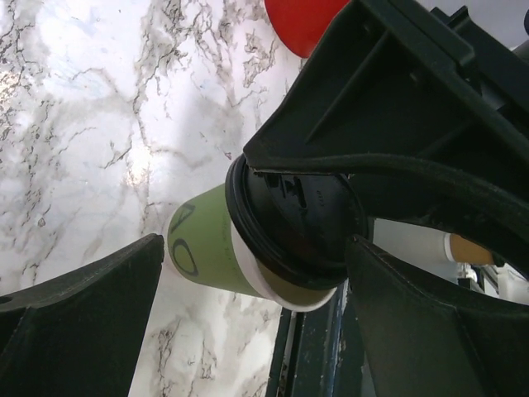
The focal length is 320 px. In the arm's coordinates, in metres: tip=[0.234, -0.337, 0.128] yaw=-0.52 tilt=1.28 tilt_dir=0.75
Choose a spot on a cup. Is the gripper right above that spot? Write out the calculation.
Cup: pixel (207, 248)
Spot straight below the gripper: (252, 243)
Gap right in the picture ~ 0.001 m
Gap up in the picture ~ 0.002 m
Picture right, in the arm's axes = (cos(yaw), sin(yaw)) = (cos(-0.52), sin(-0.52)) = (0.868, -0.497)
Picture up, in the arm's axes = (-sin(yaw), cos(yaw)) = (0.497, 0.868)
Move = gap right * picture right + gap up * picture up = 0.001 * (0.868, -0.497) + 0.002 * (0.497, 0.868) = (0.002, 0.001) m
Goal = tip + move = (0.234, -0.337) + (0.002, 0.001) = (0.236, -0.336) m
Length of the move = sqrt(0.002**2 + 0.001**2) = 0.002 m
Lined up (within 0.02 m)? 0.002 < 0.02, so yes
